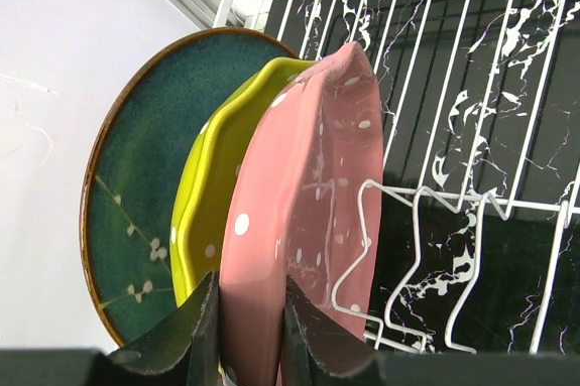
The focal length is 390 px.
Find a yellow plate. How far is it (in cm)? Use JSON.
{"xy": [209, 177], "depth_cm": 16.5}
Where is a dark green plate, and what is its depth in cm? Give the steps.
Position in the image: (154, 120)
Opposite edges: (96, 306), (226, 28)
Apparent size = sqrt((226 - 96)^2 + (306 - 28)^2) = 307 px
Real size: about 15.4 cm
Distance = focal length * real size / apparent size = 390 * 15.4 / 307 = 19.6 cm
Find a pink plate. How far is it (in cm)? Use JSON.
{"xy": [325, 157], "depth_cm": 21.1}
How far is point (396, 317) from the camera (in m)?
0.29
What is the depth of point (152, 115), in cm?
18.7
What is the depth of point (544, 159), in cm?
26.3
